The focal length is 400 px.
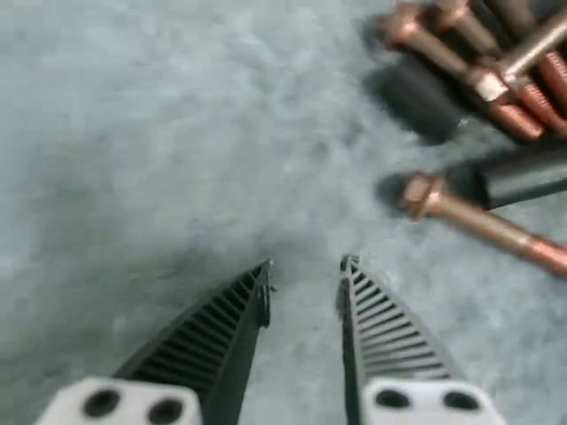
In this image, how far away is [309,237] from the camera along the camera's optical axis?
174mm

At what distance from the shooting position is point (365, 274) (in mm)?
118

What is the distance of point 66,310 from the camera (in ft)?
0.63

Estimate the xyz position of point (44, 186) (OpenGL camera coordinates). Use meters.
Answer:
(-0.122, 0.014, -0.205)

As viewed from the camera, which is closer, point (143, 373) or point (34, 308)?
point (143, 373)

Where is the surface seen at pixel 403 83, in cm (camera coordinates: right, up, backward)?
(5.0, 5.3, -16.6)

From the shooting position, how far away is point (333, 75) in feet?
0.60

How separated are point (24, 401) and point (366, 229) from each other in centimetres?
17.9

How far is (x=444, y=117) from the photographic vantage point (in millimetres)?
158

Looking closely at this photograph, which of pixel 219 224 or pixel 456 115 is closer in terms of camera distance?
pixel 456 115

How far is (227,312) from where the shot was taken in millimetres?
110

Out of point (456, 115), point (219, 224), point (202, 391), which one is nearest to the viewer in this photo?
point (202, 391)

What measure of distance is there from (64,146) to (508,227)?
0.21m

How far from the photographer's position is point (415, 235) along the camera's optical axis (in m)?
0.17

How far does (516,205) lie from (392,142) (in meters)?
0.06

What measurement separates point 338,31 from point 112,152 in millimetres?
125

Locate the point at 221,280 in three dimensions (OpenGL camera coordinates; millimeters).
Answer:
(-28, -30, -179)

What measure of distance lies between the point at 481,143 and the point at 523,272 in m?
0.05

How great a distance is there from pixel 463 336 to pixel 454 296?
1.5cm

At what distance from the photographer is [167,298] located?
0.18 m

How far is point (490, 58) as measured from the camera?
0.16m

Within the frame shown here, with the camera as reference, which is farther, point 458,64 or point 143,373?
point 458,64

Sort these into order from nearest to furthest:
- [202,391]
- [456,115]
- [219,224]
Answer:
[202,391] → [456,115] → [219,224]
